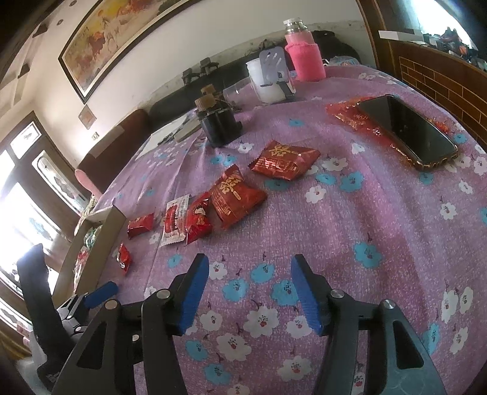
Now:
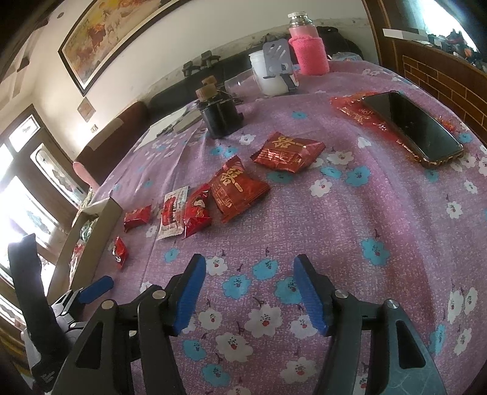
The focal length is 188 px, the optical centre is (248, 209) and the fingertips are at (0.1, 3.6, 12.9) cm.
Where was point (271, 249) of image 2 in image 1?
[268, 254]
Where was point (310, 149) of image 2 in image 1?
[305, 157]
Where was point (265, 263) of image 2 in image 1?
[263, 267]
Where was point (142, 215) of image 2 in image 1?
[145, 223]
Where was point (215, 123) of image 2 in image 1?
[214, 132]
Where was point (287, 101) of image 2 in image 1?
[284, 108]
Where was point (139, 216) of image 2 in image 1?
[142, 224]
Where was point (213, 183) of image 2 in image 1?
[213, 192]
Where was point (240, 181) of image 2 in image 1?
[238, 189]
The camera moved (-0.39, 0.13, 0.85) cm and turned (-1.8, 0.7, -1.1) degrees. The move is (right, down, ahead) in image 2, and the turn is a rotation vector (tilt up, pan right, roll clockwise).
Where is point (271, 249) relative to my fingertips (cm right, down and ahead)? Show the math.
In image 1: (268, 254)
Lens distortion: small
Corrected for the turn = (268, 254) rotated by (1.8, -0.7, 1.1) degrees = (265, 248)
Disparity in x = 265 − 271 = -6 px, too small to triangulate
Estimated depth ≈ 14.1 cm
Right of the camera = (x − centre x) × depth ÷ focal length = (271 − 248) × 14.1 ÷ 188 = 1.7 cm
Down from the camera = (y − centre y) × depth ÷ focal length = (249 − 209) × 14.1 ÷ 188 = 3.0 cm
Offset = (right, down, depth) − fingertips = (1.7, 3.0, 14.1) − (0.1, 3.6, 12.9) = (1.6, -0.6, 1.2) cm
If I closed now, would that point be between the fingertips? maybe
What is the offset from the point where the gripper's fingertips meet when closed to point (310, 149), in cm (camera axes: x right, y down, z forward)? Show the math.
In image 1: (305, 157)
Lens distortion: small
Corrected for the turn = (305, 157) rotated by (1.8, -0.7, 1.1) degrees = (304, 152)
Disparity in x = 304 − 310 = -6 px, too small to triangulate
Estimated depth ≈ 17.2 cm
Right of the camera ≈ 6.2 cm
Down from the camera ≈ -5.9 cm
Offset = (right, down, depth) − fingertips = (6.2, -5.9, 17.2) − (0.1, 3.6, 12.9) = (6.1, -9.5, 4.3) cm
If I closed now, would that point be between the fingertips? no
